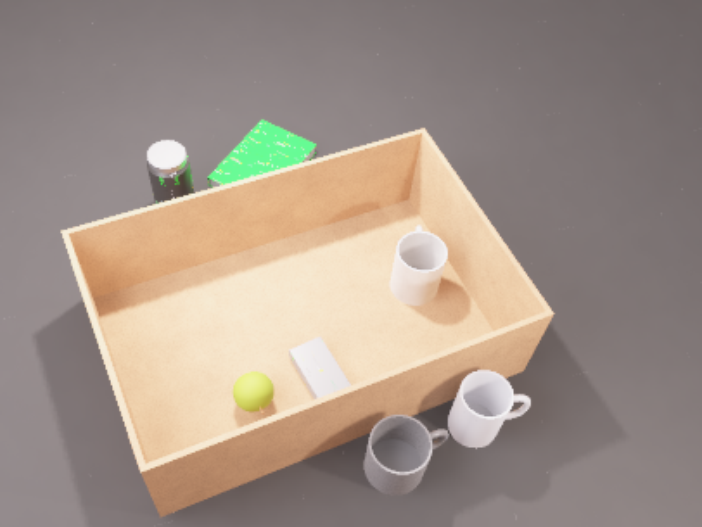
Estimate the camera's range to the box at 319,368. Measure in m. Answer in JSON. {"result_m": 1.17}
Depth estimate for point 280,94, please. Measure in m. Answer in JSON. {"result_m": 1.57}
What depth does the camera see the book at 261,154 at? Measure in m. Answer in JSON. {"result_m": 1.44}
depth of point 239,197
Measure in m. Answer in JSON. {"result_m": 1.21}
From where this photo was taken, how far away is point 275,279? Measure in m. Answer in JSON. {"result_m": 1.29}
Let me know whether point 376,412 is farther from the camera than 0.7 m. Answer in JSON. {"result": true}
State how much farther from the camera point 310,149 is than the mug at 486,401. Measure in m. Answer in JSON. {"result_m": 0.29}
